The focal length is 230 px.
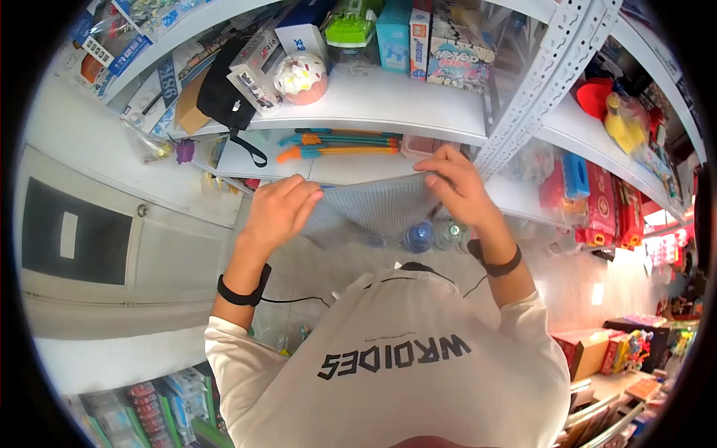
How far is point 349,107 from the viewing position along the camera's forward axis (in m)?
0.586

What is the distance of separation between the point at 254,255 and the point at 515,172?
3.624 feet

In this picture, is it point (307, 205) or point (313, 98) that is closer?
point (307, 205)

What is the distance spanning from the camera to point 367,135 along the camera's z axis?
106.1 centimetres

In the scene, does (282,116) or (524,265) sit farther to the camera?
(282,116)

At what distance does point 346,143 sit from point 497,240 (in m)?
0.917

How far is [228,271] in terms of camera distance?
0.328 meters

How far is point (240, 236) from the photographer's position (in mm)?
319

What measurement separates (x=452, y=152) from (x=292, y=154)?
1.004 meters

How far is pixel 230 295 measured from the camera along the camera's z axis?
32.4cm

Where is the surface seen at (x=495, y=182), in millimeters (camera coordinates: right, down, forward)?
(703, -202, 1059)

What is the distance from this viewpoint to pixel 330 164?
109.0cm

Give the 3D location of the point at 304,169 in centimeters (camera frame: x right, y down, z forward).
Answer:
(-30.1, -26.4, 112.9)

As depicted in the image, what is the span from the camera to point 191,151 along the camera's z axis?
86.0cm

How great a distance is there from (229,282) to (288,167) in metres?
0.929

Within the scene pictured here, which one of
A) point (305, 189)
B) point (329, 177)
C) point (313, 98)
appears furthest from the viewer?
point (329, 177)

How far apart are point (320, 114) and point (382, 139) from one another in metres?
0.520

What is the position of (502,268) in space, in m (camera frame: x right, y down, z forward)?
(0.250, 0.084, 0.350)

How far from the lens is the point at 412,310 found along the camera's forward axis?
37.7cm

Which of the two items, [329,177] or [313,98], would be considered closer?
[313,98]

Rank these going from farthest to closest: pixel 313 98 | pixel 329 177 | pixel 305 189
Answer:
pixel 329 177 → pixel 313 98 → pixel 305 189

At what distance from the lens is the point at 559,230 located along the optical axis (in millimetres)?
1009

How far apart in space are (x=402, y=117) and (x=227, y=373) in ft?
2.222
